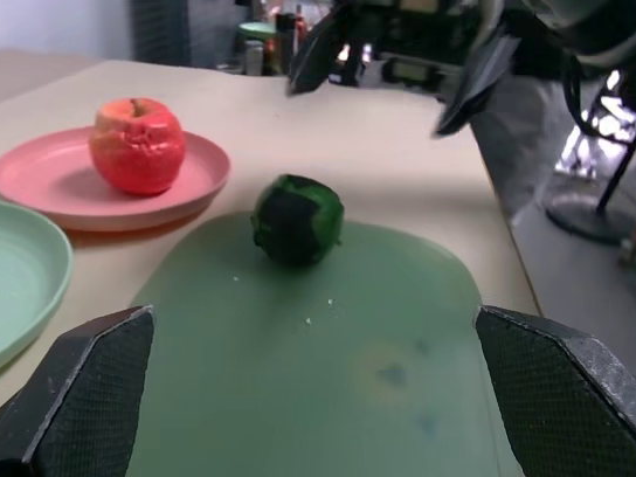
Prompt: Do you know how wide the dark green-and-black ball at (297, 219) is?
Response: 0.056m

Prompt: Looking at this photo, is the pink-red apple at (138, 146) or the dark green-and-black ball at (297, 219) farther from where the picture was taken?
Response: The pink-red apple

